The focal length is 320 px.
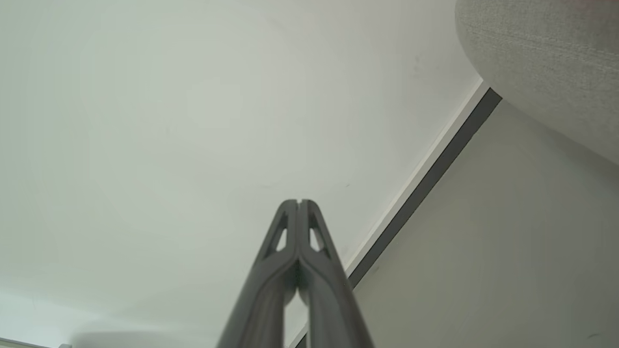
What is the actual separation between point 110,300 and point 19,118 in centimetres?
55.2

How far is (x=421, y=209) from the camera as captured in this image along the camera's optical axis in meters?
0.796

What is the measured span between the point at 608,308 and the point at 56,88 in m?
0.933

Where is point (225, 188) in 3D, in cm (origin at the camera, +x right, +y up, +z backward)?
(-19.4, -3.4, -72.3)

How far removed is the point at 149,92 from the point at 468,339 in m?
0.743

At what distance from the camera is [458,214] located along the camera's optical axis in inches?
26.90

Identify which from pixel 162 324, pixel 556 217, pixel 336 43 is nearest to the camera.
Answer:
pixel 556 217

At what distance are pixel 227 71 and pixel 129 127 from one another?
0.753 ft

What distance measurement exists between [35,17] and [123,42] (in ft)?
0.461

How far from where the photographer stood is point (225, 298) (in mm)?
915

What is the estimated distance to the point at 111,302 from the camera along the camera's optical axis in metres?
0.881

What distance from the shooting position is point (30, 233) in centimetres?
73.0

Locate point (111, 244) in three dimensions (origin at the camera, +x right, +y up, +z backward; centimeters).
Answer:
(-49.8, -17.6, -77.5)

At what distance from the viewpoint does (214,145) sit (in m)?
0.667

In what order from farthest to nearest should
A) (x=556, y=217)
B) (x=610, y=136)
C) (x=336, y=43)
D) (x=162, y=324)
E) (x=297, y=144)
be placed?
(x=162, y=324) > (x=297, y=144) > (x=336, y=43) > (x=556, y=217) > (x=610, y=136)

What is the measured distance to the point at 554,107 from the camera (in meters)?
0.267

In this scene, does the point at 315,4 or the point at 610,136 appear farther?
the point at 315,4

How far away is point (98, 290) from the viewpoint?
851 mm

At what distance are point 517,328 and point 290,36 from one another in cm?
61.5

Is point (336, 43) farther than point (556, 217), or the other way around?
point (336, 43)

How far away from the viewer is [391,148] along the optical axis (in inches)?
28.15

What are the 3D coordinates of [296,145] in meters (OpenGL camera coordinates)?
(-0.030, 0.061, -0.686)

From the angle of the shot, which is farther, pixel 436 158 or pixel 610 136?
pixel 436 158
